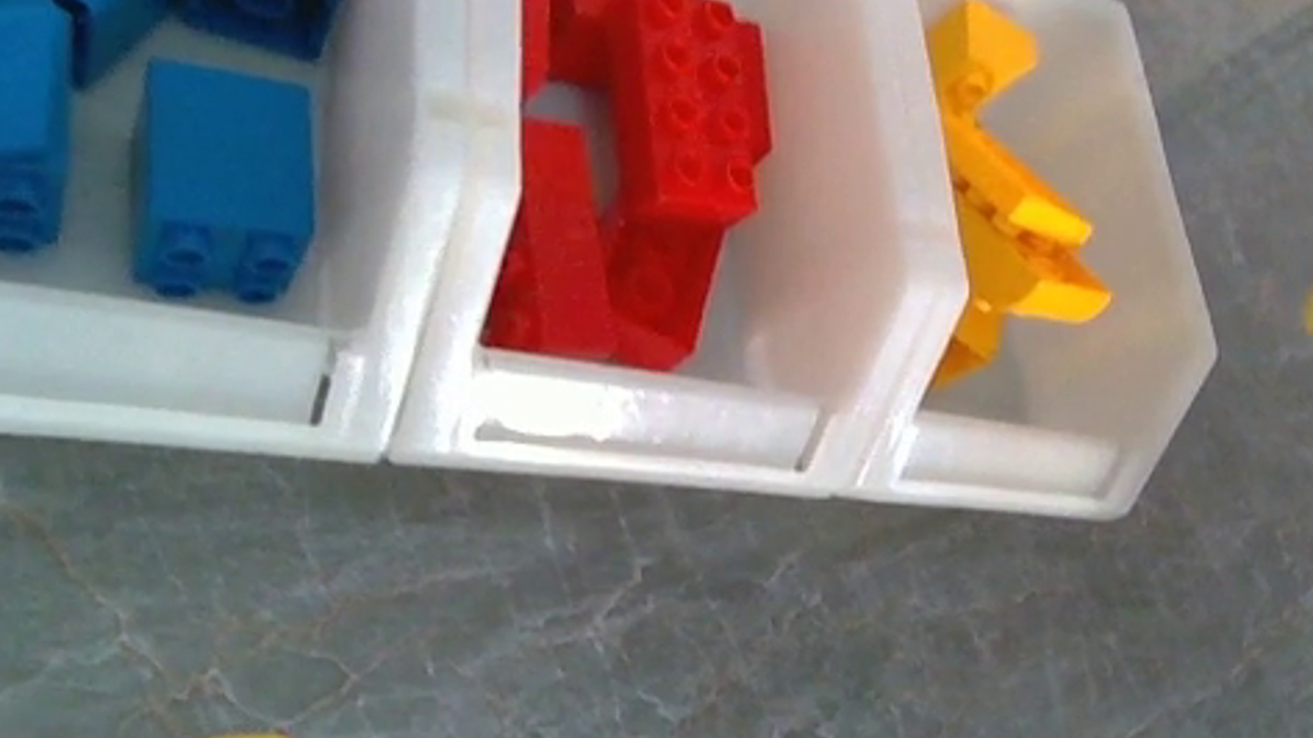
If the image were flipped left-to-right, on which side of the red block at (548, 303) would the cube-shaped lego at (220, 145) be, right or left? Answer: Right.
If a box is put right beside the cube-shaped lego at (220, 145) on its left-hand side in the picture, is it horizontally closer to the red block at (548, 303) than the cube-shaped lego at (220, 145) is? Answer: No.
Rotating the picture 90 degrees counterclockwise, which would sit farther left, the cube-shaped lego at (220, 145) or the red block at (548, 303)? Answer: The cube-shaped lego.
